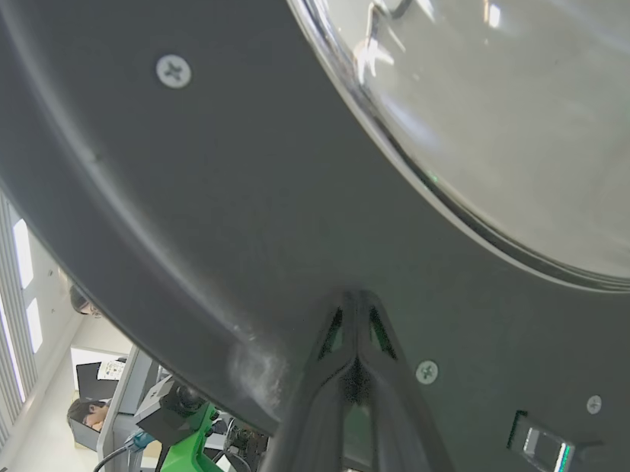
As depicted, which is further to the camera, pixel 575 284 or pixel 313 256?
pixel 575 284

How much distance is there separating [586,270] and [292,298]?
107 mm

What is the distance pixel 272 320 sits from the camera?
3.98 inches

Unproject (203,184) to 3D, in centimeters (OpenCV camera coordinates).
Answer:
(-2.8, -1.3, 9.7)

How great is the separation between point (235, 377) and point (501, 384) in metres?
0.09

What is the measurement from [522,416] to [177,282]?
4.77 inches

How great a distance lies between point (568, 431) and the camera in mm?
126

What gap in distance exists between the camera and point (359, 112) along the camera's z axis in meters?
0.10

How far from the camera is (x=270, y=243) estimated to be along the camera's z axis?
3.98 inches

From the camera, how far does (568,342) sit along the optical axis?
12.3cm

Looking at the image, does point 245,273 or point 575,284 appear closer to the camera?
point 245,273

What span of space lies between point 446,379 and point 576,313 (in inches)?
2.18

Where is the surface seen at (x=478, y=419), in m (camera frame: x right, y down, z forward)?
(0.055, 0.062, 0.117)

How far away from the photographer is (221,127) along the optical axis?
0.10 m

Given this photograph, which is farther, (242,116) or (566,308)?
(566,308)

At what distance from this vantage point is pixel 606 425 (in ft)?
0.43

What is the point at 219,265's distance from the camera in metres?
0.10

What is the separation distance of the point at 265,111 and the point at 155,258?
0.150 ft

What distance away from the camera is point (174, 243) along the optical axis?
0.319ft

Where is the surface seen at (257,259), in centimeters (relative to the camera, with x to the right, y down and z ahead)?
(-1.5, 0.6, 10.1)
